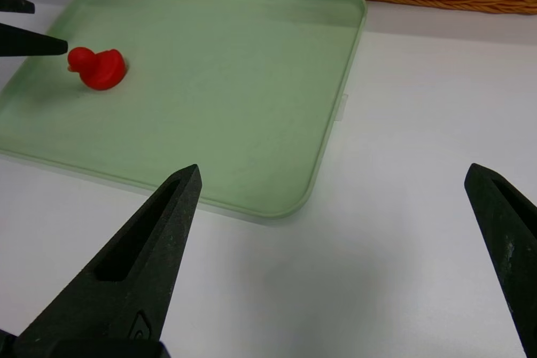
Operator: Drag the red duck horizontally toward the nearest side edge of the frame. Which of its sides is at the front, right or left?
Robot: Left.
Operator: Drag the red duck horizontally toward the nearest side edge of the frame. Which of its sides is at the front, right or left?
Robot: Left.
